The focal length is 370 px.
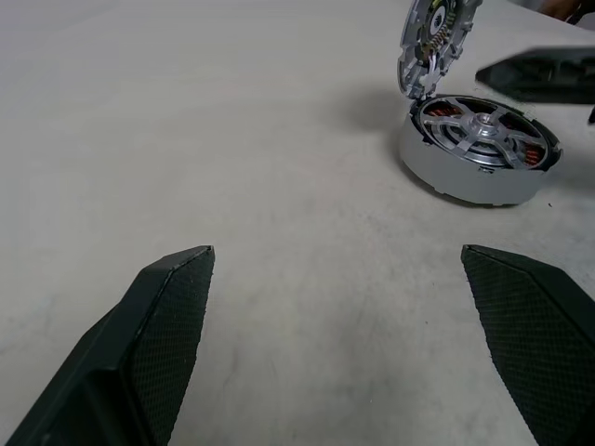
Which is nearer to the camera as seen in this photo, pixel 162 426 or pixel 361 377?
pixel 162 426

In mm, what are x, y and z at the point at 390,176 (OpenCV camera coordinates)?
(54, -31, 213)

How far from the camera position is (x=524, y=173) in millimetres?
186

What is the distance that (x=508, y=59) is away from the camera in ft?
0.720

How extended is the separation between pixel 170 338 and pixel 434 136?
0.174 meters

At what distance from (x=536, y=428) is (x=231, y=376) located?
0.278 ft

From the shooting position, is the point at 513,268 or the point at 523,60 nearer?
the point at 513,268

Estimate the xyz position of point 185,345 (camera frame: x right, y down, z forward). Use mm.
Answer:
(-24, 25, 81)

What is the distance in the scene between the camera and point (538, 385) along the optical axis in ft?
0.235

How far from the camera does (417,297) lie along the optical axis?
0.154m

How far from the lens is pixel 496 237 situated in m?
0.188

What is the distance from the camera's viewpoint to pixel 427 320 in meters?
0.147

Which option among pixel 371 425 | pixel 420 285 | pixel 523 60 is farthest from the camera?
pixel 523 60

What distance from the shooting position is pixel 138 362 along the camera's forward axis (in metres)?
0.060

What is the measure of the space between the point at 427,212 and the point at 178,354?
0.154 metres

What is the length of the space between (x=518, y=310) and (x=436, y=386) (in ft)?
0.205

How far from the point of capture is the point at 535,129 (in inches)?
8.28

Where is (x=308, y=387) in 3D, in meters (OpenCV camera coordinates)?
(0.004, 0.052, 0.123)

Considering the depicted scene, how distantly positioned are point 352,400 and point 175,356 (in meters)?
0.071

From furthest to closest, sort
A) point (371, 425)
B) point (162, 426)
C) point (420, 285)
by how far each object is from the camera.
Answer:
point (420, 285)
point (371, 425)
point (162, 426)

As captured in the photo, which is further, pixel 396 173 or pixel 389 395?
pixel 396 173

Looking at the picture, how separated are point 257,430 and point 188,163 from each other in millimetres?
137

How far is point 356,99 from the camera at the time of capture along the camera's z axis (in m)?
0.267
